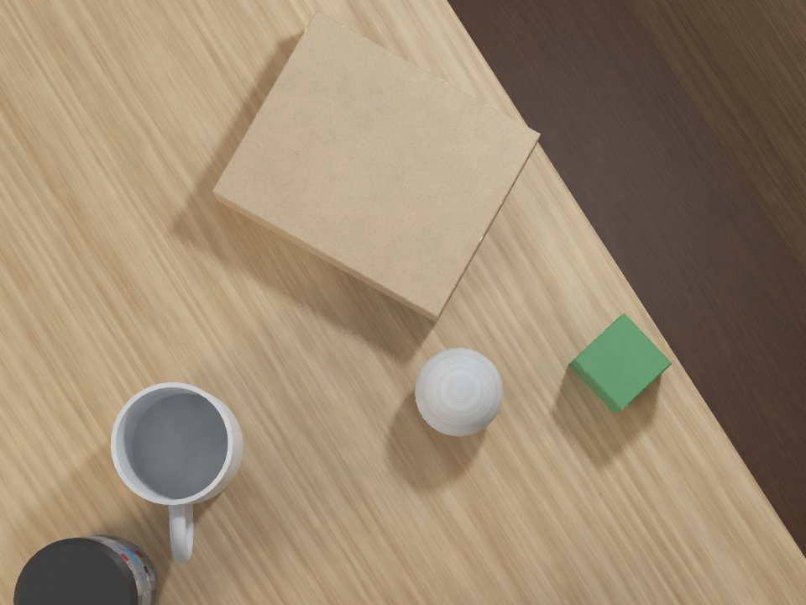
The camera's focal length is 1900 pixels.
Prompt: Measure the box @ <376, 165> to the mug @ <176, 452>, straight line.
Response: ~0.23 m

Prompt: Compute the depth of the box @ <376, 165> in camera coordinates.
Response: ~1.22 m

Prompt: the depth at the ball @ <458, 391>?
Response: ~1.19 m

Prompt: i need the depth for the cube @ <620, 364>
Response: ~1.21 m

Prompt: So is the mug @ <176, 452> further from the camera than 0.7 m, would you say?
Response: yes

